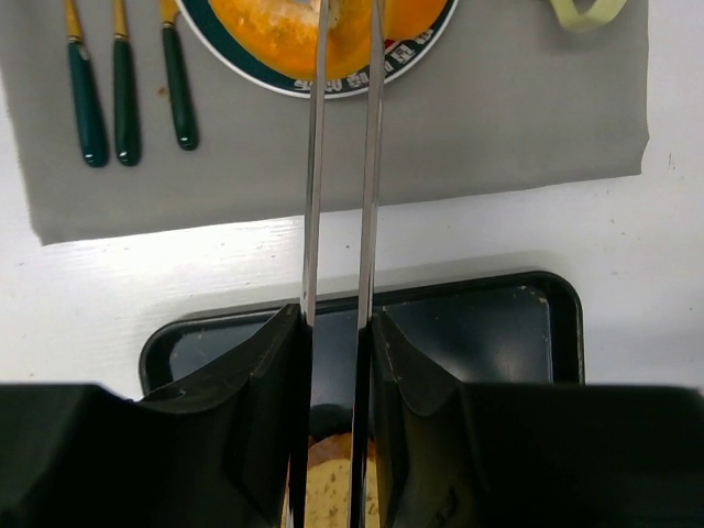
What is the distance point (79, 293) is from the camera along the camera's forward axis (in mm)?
325

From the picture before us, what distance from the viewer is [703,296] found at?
365 mm

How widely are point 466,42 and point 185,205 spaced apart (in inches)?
9.30

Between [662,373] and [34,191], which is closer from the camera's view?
[34,191]

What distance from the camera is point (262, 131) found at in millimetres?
310

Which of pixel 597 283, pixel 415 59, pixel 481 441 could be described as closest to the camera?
pixel 481 441

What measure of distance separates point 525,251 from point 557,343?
8.3cm

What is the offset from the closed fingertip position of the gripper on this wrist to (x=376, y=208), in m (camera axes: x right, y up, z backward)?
(0.024, 0.060, -0.167)

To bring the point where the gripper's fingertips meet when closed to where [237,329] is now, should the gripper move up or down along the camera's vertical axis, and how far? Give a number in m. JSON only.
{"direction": "down", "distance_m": 0.031}

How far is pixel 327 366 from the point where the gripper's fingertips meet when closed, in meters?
0.210

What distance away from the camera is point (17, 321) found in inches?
12.79

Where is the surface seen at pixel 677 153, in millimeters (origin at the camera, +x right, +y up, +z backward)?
(261, 92, -344)

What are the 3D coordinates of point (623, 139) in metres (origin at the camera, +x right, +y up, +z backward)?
(0.207, 0.099, -0.327)

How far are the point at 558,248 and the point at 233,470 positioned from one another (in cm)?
34.3

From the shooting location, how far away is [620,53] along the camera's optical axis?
31.9 centimetres

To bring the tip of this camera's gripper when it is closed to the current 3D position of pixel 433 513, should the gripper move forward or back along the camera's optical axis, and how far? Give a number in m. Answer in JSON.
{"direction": "back", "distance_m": 0.101}

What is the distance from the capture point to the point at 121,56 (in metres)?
0.292

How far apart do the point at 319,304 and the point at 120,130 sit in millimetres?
185

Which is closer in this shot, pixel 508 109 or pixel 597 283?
pixel 508 109

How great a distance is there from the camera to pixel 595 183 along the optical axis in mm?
343

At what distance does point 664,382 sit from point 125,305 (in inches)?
17.99

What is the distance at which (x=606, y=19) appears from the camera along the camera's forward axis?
236 mm

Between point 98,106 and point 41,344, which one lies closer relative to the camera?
point 98,106

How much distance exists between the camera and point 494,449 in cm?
3.1

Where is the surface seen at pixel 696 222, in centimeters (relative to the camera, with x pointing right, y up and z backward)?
(28.6, 3.8, -35.4)

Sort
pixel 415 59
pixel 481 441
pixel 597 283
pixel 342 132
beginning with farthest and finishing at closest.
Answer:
pixel 597 283, pixel 342 132, pixel 415 59, pixel 481 441
